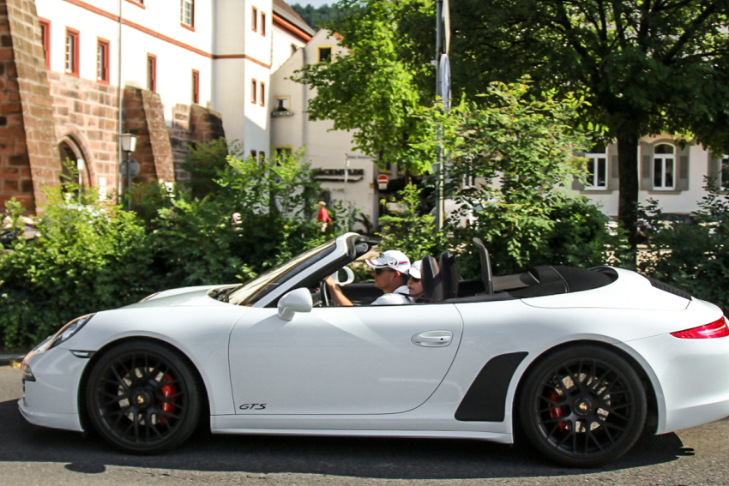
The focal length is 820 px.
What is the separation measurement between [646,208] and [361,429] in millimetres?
5159

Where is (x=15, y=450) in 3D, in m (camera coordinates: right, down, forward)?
(-2.15, 1.28, 5.00)

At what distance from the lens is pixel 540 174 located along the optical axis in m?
7.93

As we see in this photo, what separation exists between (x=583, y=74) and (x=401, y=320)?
50.2 feet

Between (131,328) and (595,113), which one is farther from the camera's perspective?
(595,113)

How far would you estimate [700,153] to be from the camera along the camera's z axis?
132 ft

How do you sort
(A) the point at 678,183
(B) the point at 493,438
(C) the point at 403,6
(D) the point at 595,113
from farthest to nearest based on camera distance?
1. (A) the point at 678,183
2. (C) the point at 403,6
3. (D) the point at 595,113
4. (B) the point at 493,438

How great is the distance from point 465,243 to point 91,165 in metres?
23.0

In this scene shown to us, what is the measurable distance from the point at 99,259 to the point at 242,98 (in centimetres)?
3364

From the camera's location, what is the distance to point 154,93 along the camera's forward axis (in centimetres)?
3283

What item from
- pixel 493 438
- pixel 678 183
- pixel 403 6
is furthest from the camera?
pixel 678 183

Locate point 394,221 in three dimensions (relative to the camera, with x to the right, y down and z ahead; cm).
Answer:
(31, -23, 858)

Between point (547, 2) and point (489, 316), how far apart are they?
54.0ft

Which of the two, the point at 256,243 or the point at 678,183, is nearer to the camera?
the point at 256,243

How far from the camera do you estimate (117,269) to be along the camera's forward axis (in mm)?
8476

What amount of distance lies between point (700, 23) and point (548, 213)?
1392 centimetres

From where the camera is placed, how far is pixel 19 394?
6.56 m

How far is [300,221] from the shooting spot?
8.51m

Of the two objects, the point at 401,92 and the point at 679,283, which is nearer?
the point at 679,283

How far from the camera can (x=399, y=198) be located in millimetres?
8833

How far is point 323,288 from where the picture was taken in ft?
17.2

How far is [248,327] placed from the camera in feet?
15.8

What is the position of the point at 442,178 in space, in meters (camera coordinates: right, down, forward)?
(0.77, -0.64, 8.19)
